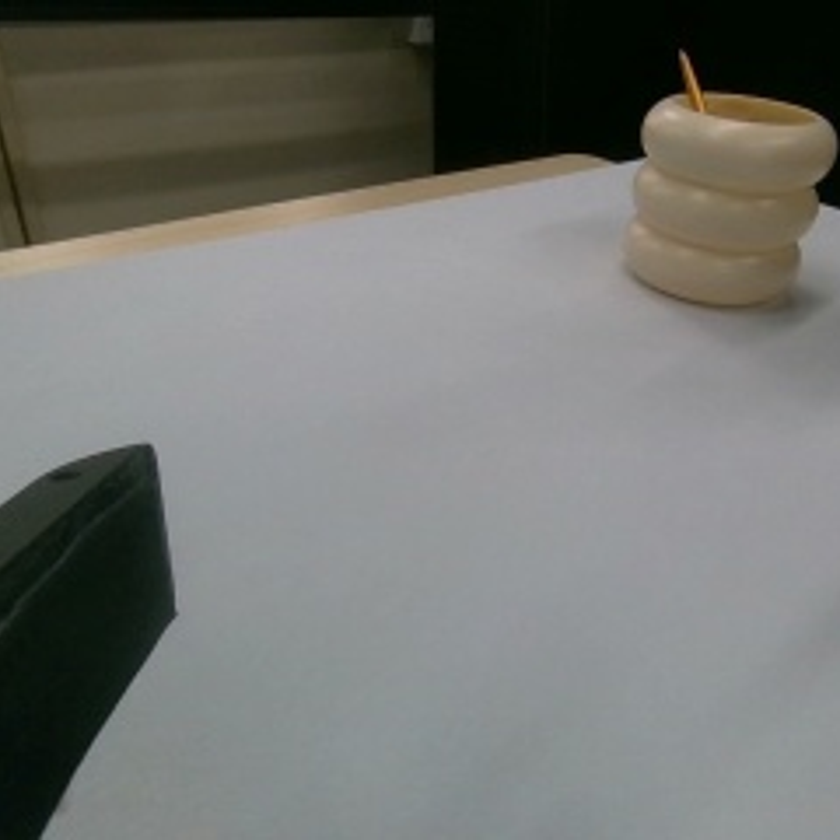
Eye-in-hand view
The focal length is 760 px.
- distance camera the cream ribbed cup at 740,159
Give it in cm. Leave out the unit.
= 38.1
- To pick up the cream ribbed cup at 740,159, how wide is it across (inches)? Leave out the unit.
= 3.8
